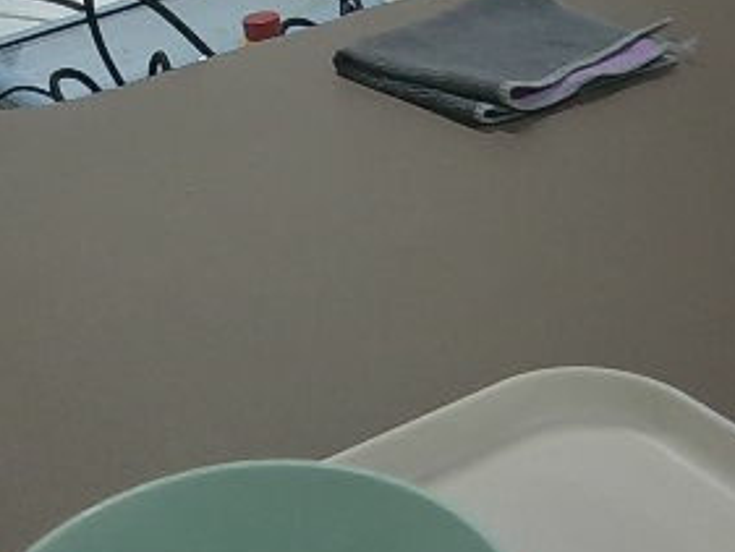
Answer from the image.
Is pixel 545,323 less than 0.3 m out from the lens?
A. Yes B. No
Answer: B
the depth at pixel 37,406?
A. 0.369 m B. 0.199 m
Answer: A
Estimate how far from the lens pixel 550,359 is.
A. 0.369 m B. 0.534 m C. 0.255 m
Answer: A
Find the distance between pixel 657,281 and the camera.
A. 0.042 m B. 0.190 m C. 0.090 m D. 0.403 m
Answer: D
What depth would a depth sensor at the camera report for pixel 367,328?
A. 0.219 m B. 0.704 m C. 0.392 m
Answer: C
Could you check if pixel 79,472 is closer to the camera than 0.6 m?
A. Yes B. No
Answer: A
What depth would a depth sensor at the camera report for pixel 456,364?
A. 3.041 m B. 0.370 m C. 0.747 m D. 1.507 m
Answer: B
Pixel 657,281 to pixel 79,472, how far?
A. 0.296 m B. 0.125 m C. 0.192 m
Answer: C
